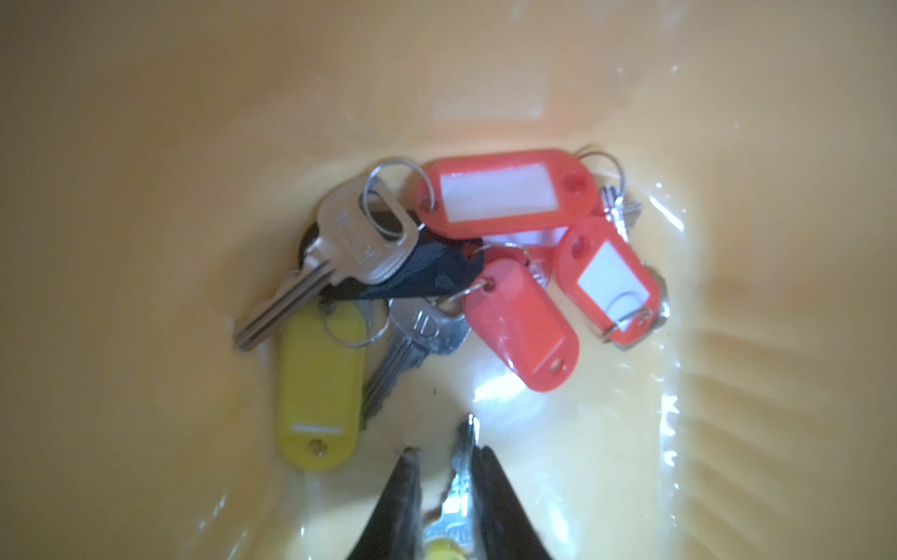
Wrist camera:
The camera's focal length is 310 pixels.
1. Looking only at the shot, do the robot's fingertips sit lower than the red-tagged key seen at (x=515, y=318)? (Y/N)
Y
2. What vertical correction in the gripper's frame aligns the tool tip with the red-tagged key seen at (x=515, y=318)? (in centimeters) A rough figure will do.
4 centimeters up
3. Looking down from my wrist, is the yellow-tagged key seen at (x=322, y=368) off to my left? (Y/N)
Y
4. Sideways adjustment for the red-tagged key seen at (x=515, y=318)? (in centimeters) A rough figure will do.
2 centimeters to the right
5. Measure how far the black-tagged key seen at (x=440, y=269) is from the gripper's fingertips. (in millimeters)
55 millimeters
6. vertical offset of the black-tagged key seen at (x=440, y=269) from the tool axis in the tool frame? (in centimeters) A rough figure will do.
5 centimeters up
